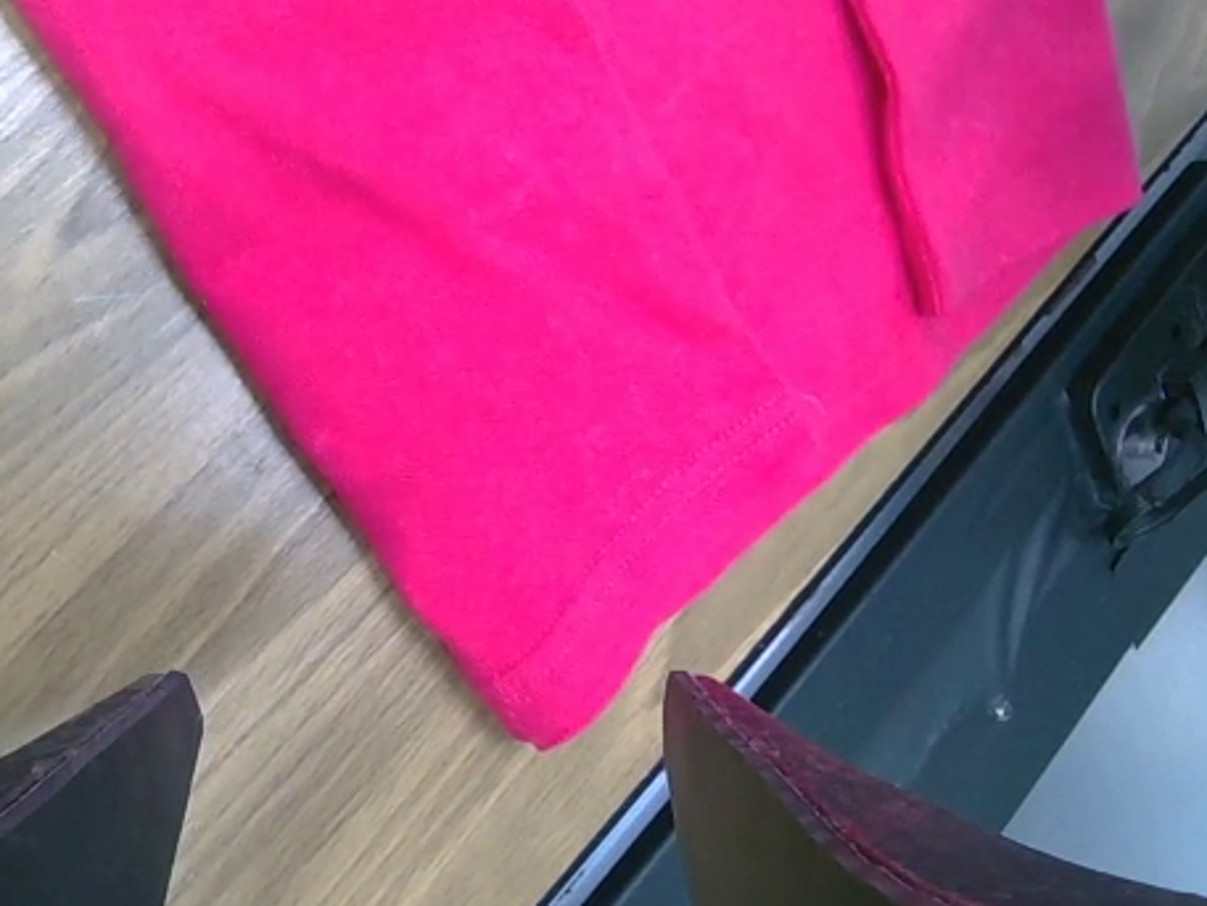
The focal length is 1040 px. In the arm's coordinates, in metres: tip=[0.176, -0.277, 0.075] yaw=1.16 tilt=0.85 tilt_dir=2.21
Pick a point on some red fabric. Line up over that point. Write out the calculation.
Red fabric: pixel (582, 233)
Going straight down, the gripper lands at: (274, 610)
Offset right in the image ≈ 0.070 m
Offset up in the image ≈ 0.075 m
Image right, in the arm's axes = (cos(yaw), sin(yaw)) = (cos(1.16), sin(1.16)) = (0.399, 0.917)
Image up, in the arm's axes = (-sin(yaw), cos(yaw)) = (-0.917, 0.399)
Move = offset right × image right + offset up × image up = 0.070 × (0.399, 0.917) + 0.075 × (-0.917, 0.399) = (-0.041, 0.094) m
Target = tip + move = (0.176, -0.277) + (-0.041, 0.094) = (0.135, -0.183) m
Distance to move = √((-0.041)² + 0.094²) = 0.103 m
Lined up to begin with (within 0.02 m)? 0.103 ≥ 0.02, so no
